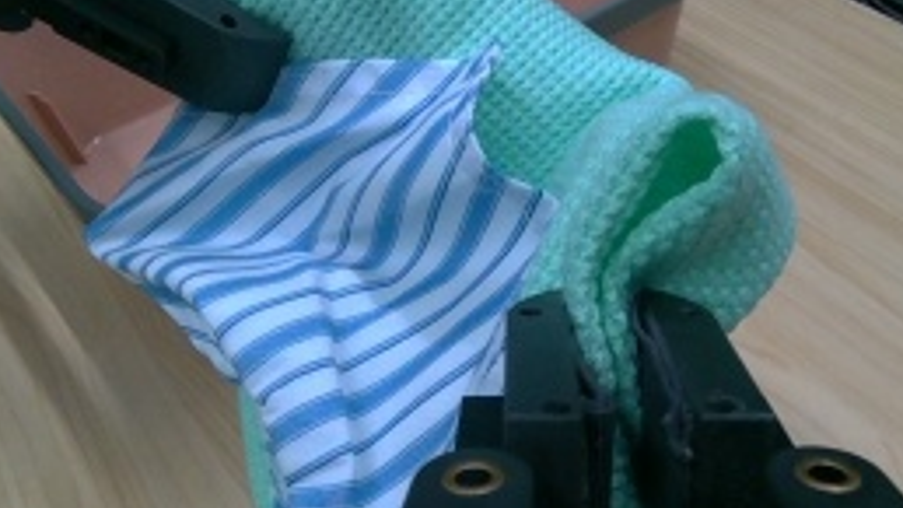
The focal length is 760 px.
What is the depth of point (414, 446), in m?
0.116
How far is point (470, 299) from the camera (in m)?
0.133
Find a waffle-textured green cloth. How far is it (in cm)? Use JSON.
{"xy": [649, 155], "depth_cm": 9.6}
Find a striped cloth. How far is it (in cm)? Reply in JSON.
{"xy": [313, 222], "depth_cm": 14.7}
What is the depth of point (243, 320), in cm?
12.8
